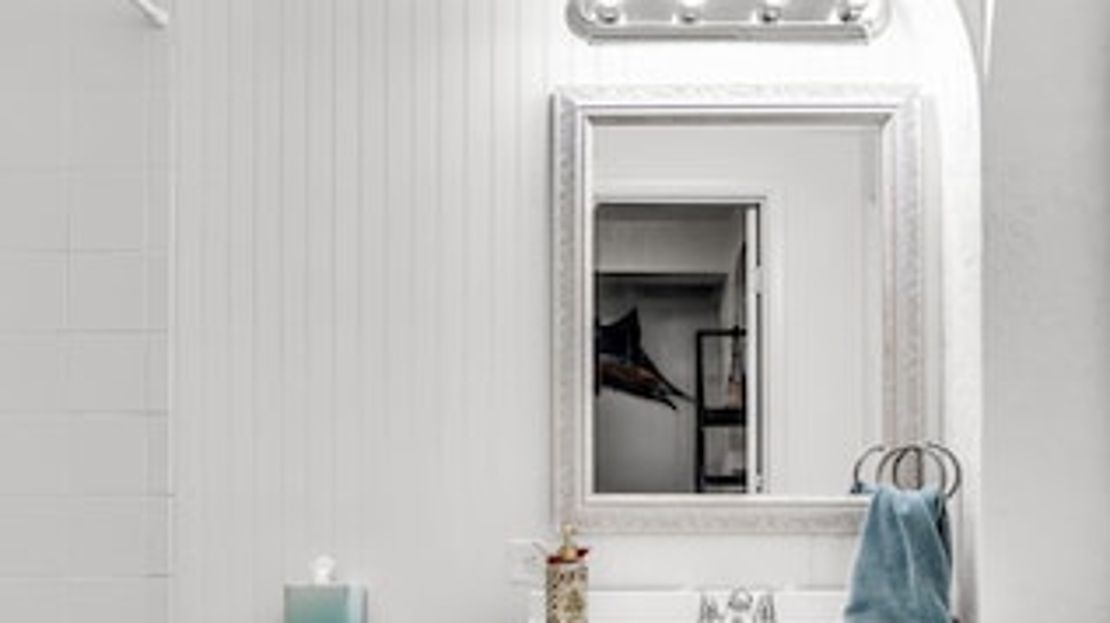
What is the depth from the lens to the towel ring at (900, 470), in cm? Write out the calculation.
Edge pixels: (851, 468), (963, 472)
Real size across the view ≈ 20.4 cm
Size in pixels = sqrt((963 - 851)^2 + (472 - 468)^2) = 112 px
Focal length ≈ 1210 px
Depth = focal length * real size / size in pixels = 1210 * 20.4 / 112 = 220.4 cm
